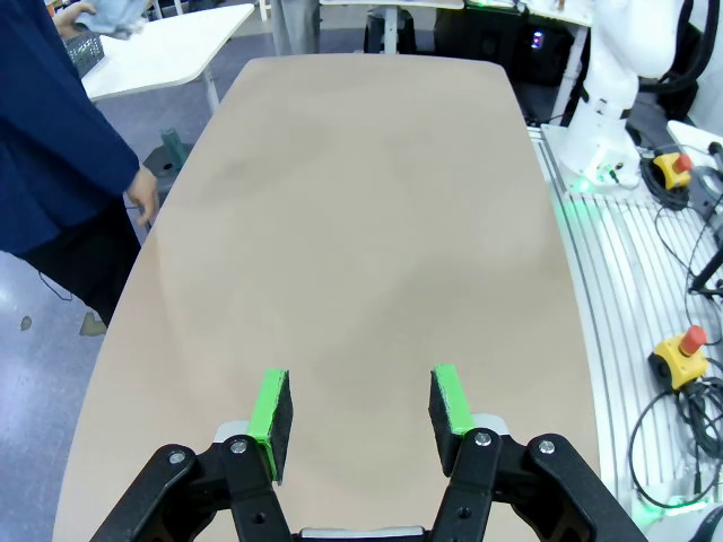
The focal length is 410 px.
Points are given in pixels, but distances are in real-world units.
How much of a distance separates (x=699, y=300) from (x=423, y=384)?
65.3cm

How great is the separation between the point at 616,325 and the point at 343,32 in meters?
3.12

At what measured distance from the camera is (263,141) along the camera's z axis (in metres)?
0.67

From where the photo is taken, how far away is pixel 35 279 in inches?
64.32

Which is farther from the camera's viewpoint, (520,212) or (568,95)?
(568,95)

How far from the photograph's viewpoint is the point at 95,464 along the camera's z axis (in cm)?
36.3

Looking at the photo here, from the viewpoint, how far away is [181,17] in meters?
1.18

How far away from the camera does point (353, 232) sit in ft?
1.78

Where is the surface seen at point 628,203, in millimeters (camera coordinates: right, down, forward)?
(595, -166, 763)

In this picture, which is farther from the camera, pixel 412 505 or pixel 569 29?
pixel 569 29

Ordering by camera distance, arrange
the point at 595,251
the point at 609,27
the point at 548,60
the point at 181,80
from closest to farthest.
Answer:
the point at 609,27 → the point at 595,251 → the point at 181,80 → the point at 548,60

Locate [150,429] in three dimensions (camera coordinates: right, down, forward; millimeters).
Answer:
(-232, 167, 392)

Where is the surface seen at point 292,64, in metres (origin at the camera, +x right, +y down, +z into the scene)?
(-0.155, -0.485, 0.837)

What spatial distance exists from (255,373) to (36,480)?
4.891 ft

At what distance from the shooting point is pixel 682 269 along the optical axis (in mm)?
664

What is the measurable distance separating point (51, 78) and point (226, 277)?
1.228 ft

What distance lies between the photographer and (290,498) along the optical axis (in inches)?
13.98

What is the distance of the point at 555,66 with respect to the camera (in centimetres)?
206.2

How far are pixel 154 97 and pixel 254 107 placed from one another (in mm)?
2405

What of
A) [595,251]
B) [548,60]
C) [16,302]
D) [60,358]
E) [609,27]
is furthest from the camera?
[548,60]

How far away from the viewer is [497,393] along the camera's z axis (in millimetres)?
411

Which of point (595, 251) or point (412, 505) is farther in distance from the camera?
point (595, 251)

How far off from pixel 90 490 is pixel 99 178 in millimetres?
437
